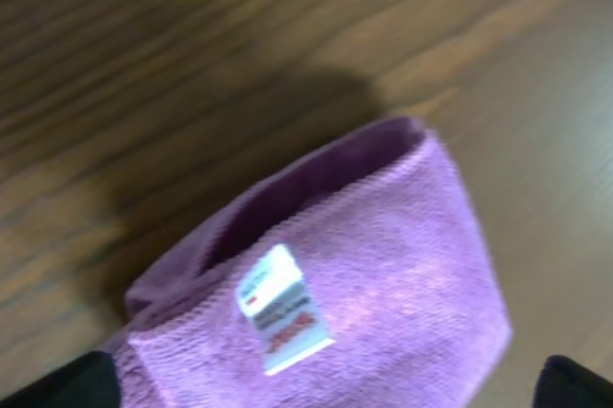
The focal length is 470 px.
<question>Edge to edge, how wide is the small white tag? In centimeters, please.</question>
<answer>roughly 1.9 cm</answer>
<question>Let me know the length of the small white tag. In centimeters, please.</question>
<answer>roughly 3.0 cm</answer>
